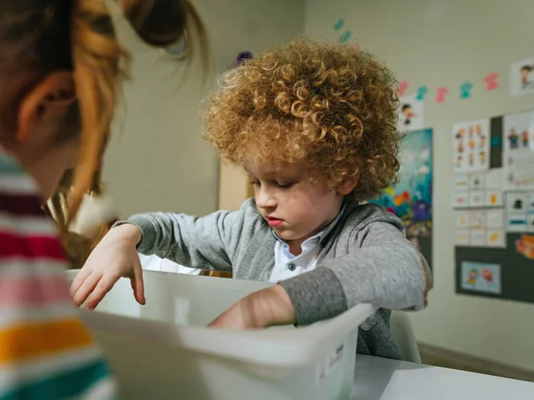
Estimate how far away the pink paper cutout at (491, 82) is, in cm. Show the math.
Endpoints: (490, 72), (490, 90)
True span ≈ 6.2 cm
Span in pixels = 90 − 72 = 18 px
Focal length ≈ 450 px
Depth = focal length × true span ÷ span in pixels = 450 × 6.2 ÷ 18 = 155.0 cm
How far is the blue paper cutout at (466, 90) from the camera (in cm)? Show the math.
Endpoints: (466, 81), (465, 98)
True span ≈ 6.3 cm
Span in pixels = √((466 − 465)² + (98 − 81)²) = 17 px
Depth = focal length × true span ÷ span in pixels = 450 × 6.3 ÷ 17 = 166.8 cm
